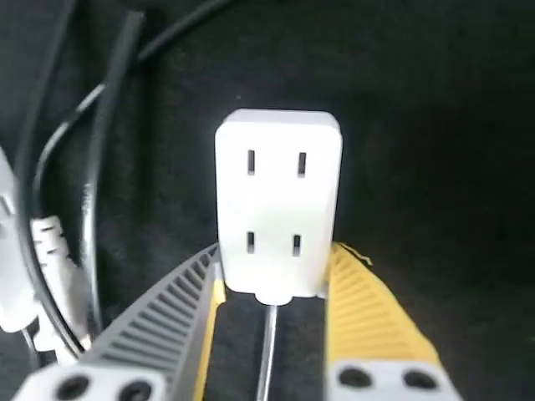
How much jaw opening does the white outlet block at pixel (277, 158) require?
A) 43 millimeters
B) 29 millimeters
B
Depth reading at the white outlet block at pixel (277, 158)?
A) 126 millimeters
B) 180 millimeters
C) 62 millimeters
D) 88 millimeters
D
